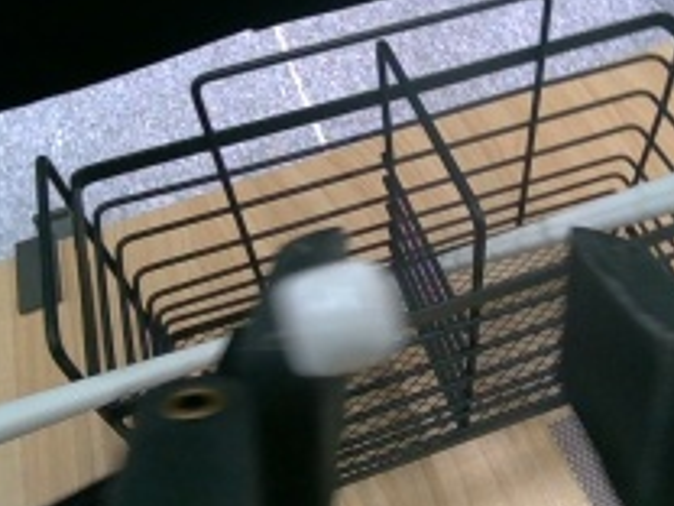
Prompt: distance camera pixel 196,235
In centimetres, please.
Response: 36.5

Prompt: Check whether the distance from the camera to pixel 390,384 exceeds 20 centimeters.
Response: Yes

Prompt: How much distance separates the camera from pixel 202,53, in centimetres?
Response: 146.8

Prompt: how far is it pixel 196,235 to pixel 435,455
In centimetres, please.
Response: 16.6

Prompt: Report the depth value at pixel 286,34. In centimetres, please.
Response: 146.4

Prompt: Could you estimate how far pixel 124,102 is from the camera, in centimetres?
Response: 140.9

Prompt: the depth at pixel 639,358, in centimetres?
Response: 7.6

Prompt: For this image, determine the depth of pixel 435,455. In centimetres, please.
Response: 28.0

